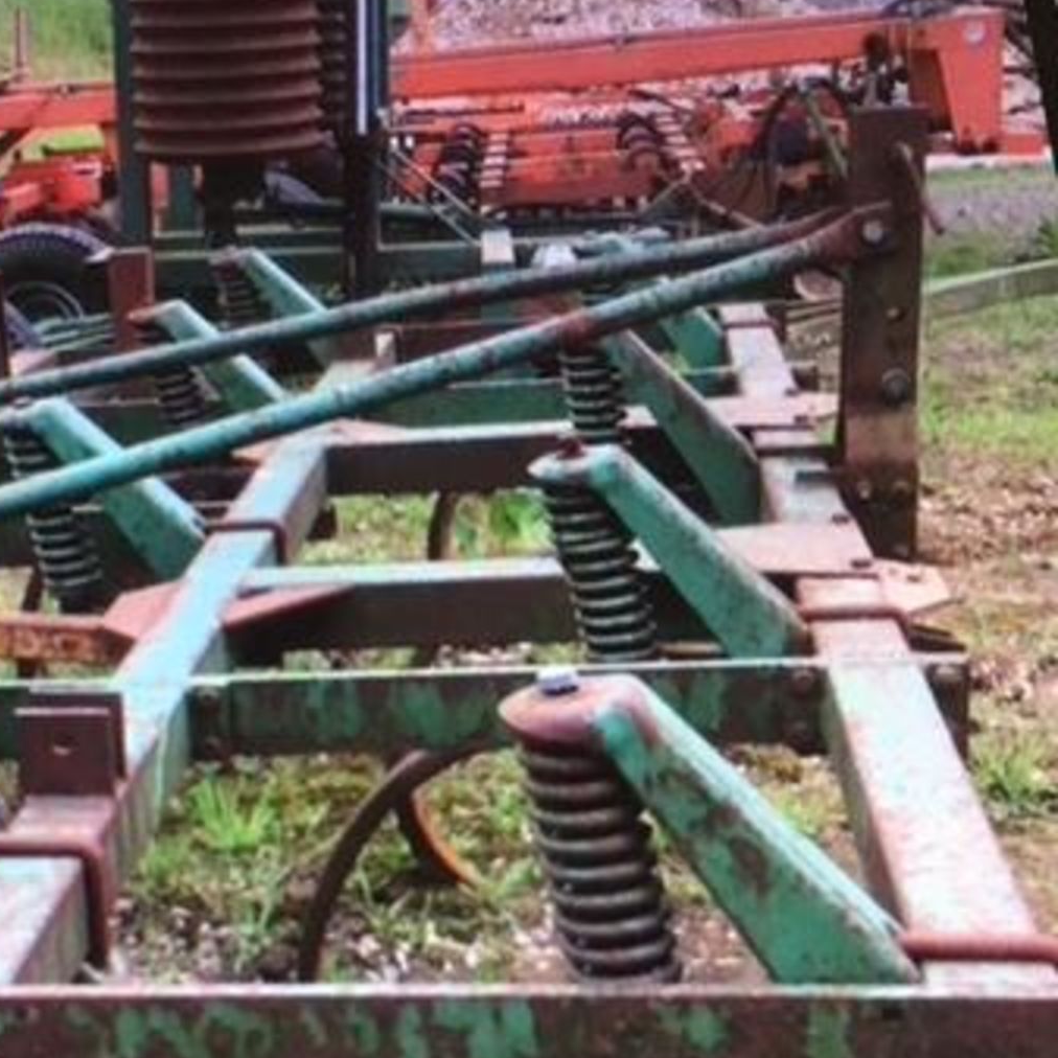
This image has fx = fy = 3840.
What's the grasp width for the steel square tubing at (888,726) (cm)? Tell me briefly.
Just about 11 cm.
What is the distance between the camera and the steel square tubing at (888,726) (cm)? Tell me briefly.
407 cm.
